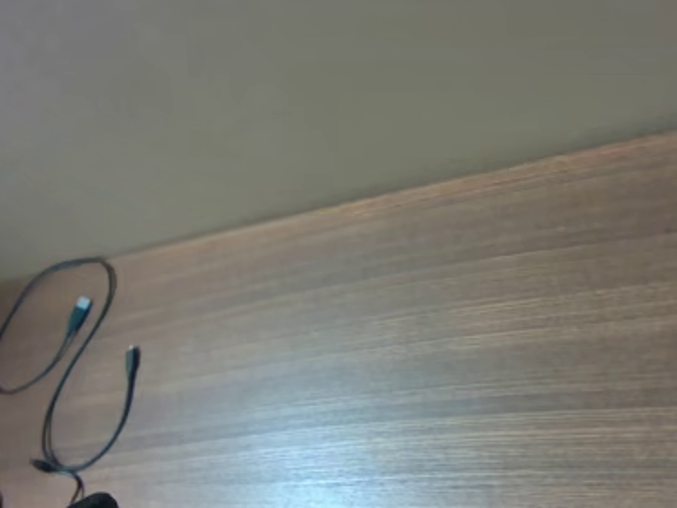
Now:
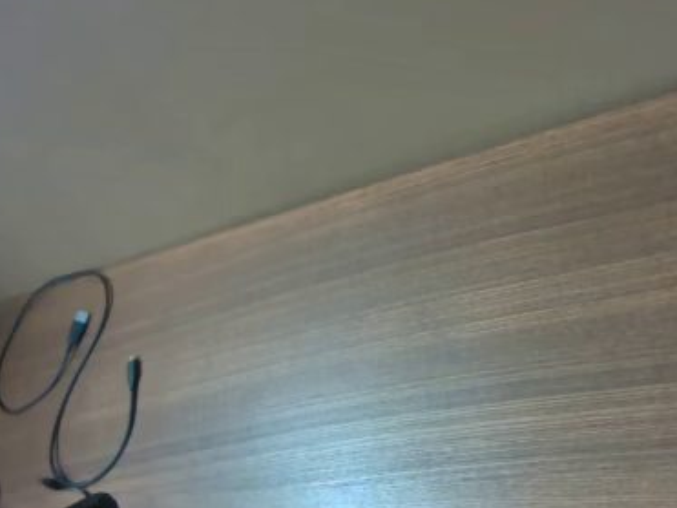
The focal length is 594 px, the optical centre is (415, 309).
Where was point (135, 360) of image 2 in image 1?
[134, 350]
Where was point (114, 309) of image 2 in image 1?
[116, 298]
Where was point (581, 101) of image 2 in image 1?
[589, 131]
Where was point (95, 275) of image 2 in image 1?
[100, 262]
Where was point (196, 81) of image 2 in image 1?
[220, 82]
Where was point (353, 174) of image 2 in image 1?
[363, 183]
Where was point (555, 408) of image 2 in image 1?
[546, 424]
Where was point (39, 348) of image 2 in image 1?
[37, 330]
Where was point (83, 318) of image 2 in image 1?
[84, 305]
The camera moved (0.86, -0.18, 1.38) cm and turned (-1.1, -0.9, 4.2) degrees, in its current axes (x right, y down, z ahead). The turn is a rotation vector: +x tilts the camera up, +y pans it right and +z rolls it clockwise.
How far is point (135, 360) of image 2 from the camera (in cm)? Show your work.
Match in image 1: (134, 350)
Lens distortion: small
Without the rotation = (134, 350) rotated by (1.1, 0.9, -4.2) degrees = (149, 358)
Parallax in x = 149 - 135 = 14 px
Pixels from centre = 149 - 415 = -266 px
Depth = (focal length * move right - pixels from centre * move ahead) / parallax = (594 * 0.86 - (-266) * 1.38) / 14 = (510.84 - (-367.08)) / 14 = 877.92 / 14 = 62.7 cm
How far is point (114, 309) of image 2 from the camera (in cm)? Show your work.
Match in image 1: (116, 298)
Lens distortion: small
Without the rotation = (116, 298) rotated by (1.1, 0.9, -4.2) degrees = (127, 308)
Parallax in x = 127 - 114 = 13 px
Pixels from centre = 127 - 415 = -288 px
Depth = (focal length * move right - pixels from centre * move ahead) / parallax = (594 * 0.86 - (-288) * 1.38) / 13 = (510.84 - (-397.44)) / 13 = 908.28 / 13 = 69.9 cm
